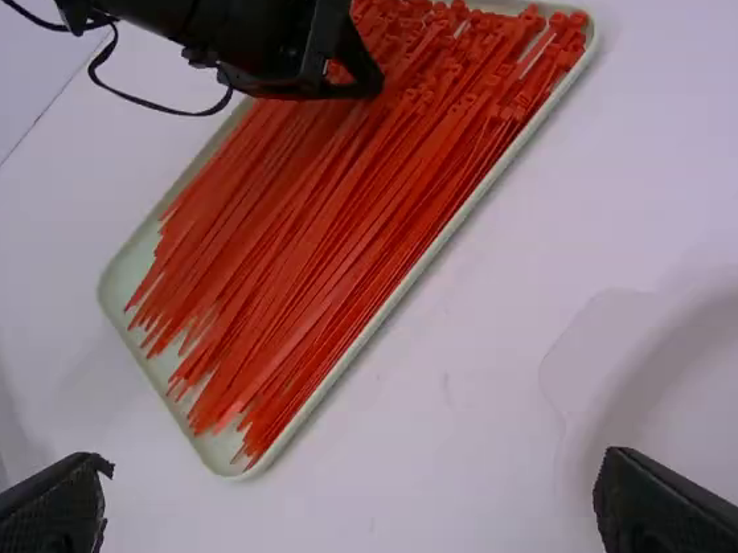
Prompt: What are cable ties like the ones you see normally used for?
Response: Bundling and fastening cables

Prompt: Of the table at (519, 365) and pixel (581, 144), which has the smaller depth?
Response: The nearer one is the table at (519, 365).

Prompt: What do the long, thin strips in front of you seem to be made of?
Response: They seem to be made of plastic.

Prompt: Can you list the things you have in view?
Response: Red cable ties, a pale tray, a black gripper with a cord, a whitish dish-like object, a pale tabletop

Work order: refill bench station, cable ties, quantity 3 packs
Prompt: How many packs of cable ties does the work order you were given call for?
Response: 3 packs

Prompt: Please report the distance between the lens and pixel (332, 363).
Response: Its depth is about 30.6 cm.

